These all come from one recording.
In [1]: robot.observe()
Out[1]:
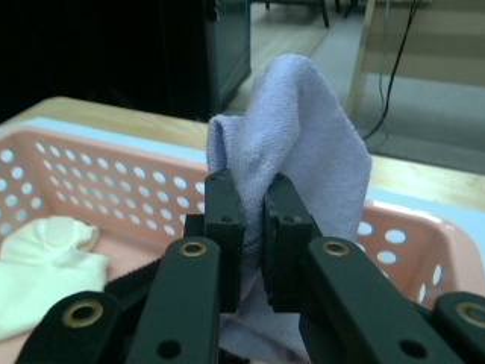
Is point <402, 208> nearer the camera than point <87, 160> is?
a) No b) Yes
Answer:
b)
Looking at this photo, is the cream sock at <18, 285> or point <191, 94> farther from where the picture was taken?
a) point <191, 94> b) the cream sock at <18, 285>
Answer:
a)
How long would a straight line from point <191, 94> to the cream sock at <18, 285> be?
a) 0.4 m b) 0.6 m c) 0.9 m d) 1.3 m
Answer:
d)
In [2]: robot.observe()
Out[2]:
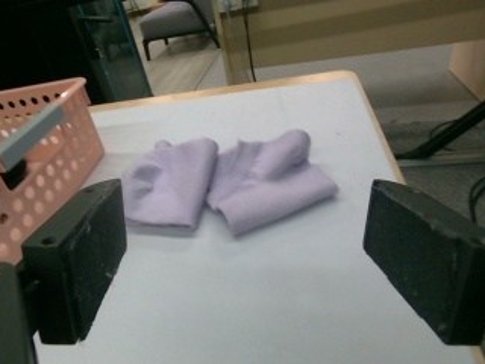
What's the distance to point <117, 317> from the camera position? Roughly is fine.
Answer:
0.2 m
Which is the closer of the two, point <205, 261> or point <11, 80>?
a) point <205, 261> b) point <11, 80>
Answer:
a)
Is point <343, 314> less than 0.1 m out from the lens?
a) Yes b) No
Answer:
b)
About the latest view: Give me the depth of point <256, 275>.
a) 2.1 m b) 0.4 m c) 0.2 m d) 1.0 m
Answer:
c)
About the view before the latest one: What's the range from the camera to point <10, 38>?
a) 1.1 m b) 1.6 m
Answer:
a)
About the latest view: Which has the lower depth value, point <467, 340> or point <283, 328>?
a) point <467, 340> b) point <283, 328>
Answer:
a)
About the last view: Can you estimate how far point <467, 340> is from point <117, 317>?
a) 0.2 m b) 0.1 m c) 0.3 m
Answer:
a)
